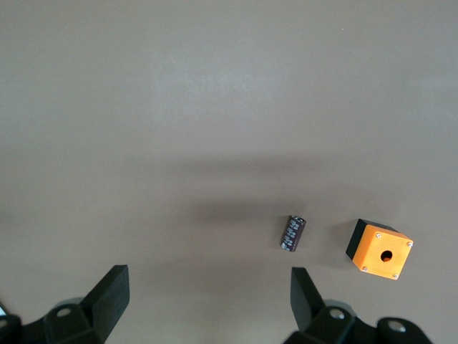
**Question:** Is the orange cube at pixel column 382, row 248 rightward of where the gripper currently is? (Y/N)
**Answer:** Y

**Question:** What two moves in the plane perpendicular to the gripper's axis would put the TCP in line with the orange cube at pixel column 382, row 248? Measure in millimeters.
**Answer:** right: 276 mm, then down: 106 mm

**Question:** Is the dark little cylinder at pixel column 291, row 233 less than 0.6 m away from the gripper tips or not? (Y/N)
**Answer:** Y

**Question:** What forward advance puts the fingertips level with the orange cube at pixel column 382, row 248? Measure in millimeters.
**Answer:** roughly 299 mm

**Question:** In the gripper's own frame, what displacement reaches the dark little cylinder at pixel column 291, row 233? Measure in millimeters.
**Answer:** right: 125 mm, then down: 89 mm, then forward: 332 mm

